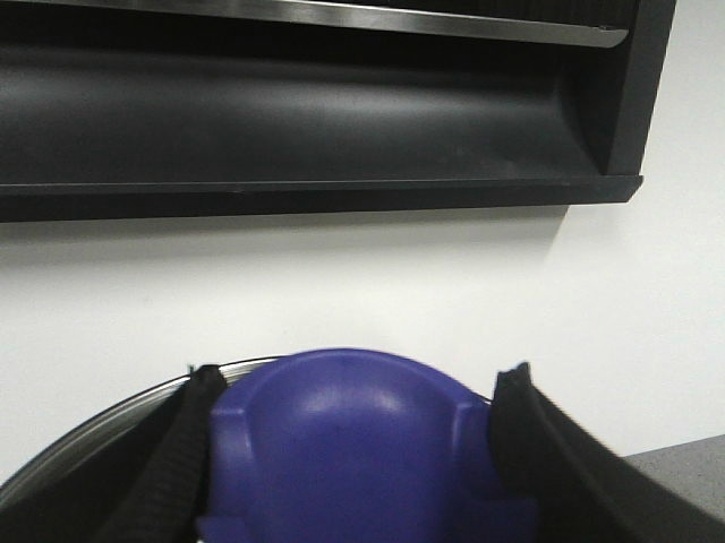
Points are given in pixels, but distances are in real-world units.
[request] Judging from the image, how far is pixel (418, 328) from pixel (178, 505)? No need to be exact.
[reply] 42cm
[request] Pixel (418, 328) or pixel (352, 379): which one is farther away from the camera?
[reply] Pixel (418, 328)
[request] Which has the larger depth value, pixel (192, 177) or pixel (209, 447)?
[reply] Pixel (192, 177)
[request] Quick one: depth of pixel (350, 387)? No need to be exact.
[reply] 11cm
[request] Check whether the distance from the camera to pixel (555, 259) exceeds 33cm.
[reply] Yes
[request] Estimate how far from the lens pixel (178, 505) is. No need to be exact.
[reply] 8cm
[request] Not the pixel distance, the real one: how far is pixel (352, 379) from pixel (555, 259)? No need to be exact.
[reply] 45cm
